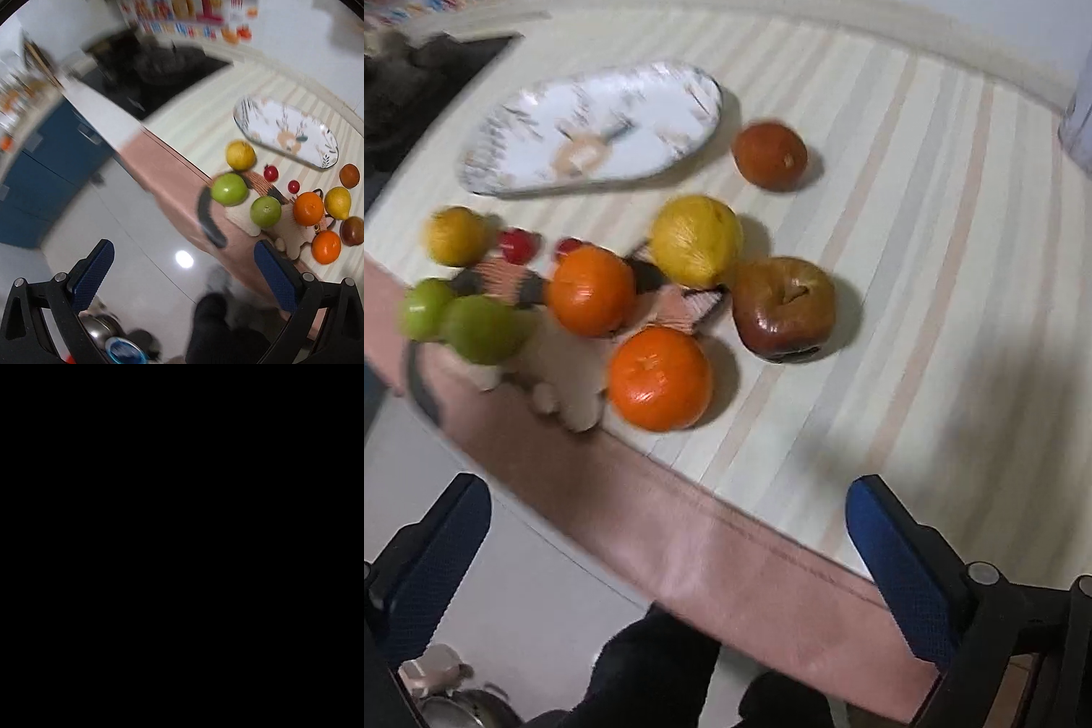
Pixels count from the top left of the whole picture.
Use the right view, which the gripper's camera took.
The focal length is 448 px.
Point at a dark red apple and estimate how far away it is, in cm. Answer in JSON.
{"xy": [784, 306], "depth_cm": 24.3}
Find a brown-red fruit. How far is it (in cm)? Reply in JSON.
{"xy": [770, 156], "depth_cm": 29.0}
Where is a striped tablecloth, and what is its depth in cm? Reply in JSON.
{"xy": [923, 238], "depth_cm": 28.6}
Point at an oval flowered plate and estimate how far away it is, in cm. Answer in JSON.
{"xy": [598, 129], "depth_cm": 39.7}
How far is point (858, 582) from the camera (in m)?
0.231
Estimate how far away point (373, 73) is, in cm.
73.0
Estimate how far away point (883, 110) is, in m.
0.331
